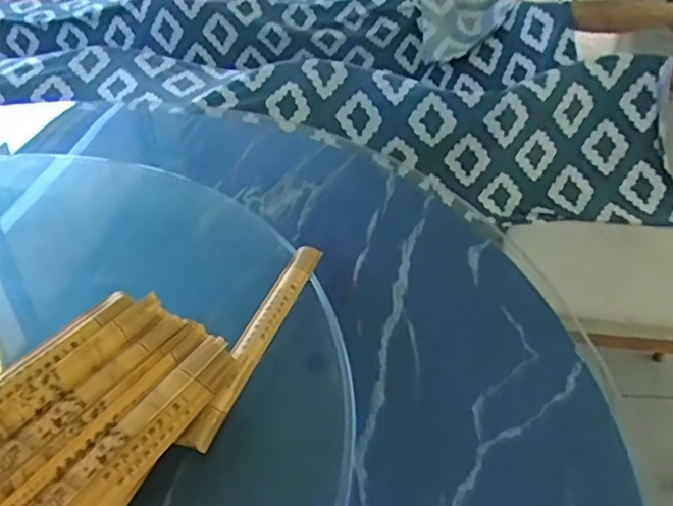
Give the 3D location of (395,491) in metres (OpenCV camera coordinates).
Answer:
(0.046, 0.187, 0.538)

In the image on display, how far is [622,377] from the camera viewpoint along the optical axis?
153.5 centimetres

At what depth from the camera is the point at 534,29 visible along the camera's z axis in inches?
64.68

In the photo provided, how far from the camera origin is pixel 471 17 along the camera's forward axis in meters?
1.798

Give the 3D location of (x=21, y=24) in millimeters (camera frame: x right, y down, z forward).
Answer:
(-818, -592, 1786)

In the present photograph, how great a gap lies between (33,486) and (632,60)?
4.044 ft

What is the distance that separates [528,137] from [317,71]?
42.4 cm

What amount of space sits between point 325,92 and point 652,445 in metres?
1.060

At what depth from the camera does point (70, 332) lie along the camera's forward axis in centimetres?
58.3

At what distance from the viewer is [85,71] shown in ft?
4.562

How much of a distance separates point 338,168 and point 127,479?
55.0 cm

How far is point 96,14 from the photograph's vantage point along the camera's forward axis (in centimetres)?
175.5

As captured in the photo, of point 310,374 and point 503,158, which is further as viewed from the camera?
point 503,158

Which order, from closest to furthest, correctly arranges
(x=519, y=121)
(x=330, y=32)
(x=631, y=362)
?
1. (x=519, y=121)
2. (x=631, y=362)
3. (x=330, y=32)

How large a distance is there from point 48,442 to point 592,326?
2.926 feet

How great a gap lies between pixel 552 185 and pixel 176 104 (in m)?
0.733

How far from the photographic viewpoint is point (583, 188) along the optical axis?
1.351 metres

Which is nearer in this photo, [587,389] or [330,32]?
[587,389]

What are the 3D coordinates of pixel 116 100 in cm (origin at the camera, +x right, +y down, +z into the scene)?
(-42.5, -29.5, 132.9)

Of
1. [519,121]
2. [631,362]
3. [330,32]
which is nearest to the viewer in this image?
[519,121]

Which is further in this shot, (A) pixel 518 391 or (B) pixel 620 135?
(B) pixel 620 135

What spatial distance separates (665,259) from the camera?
1.284 meters

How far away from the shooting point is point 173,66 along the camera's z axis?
1.378m
